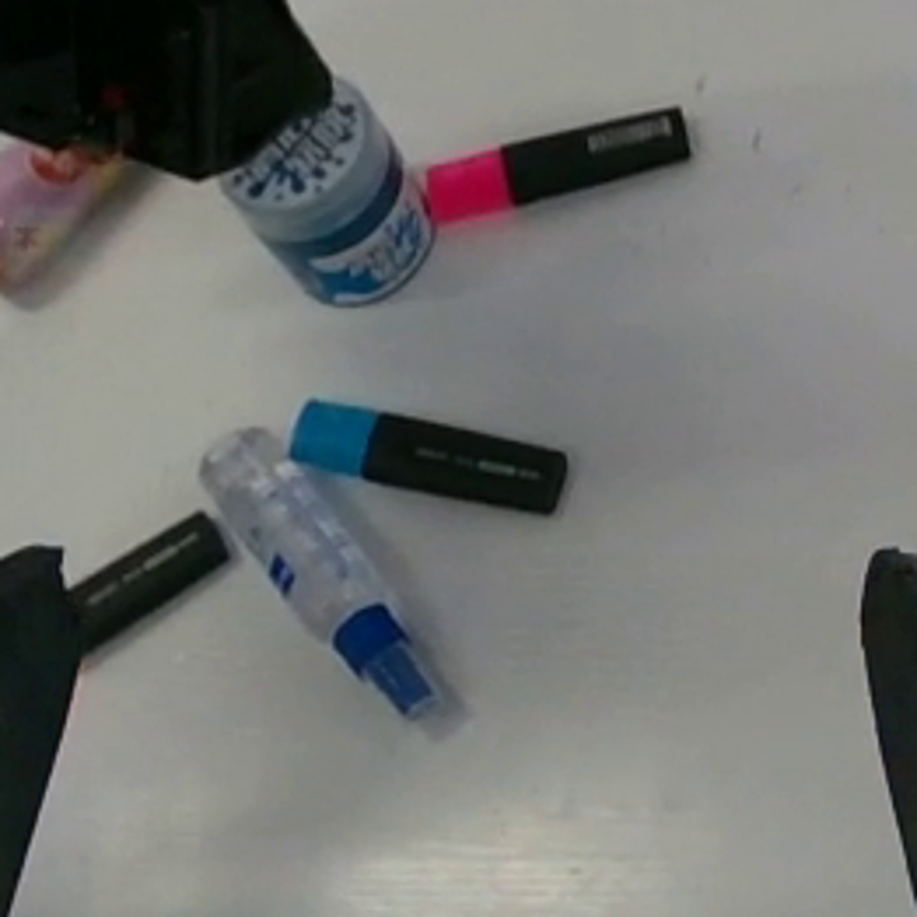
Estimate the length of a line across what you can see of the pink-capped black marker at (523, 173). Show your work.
Real span ≈ 10.4 cm
Edges: (428, 200), (684, 130)
Apparent span = √((684 - 428)² + (200 - 130)²) = 265 px
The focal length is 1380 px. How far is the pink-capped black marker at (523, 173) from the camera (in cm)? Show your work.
Distance from the camera = focal length × real span / apparent span = 1380 × 10.4 / 265 = 54.2 cm
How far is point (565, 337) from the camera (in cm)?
52.1
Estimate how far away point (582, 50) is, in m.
0.576
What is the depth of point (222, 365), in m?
0.560
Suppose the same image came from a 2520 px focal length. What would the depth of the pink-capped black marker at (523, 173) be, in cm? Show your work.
Distance from the camera = focal length × real span / apparent span = 2520 × 10.4 / 265 = 98.9 cm
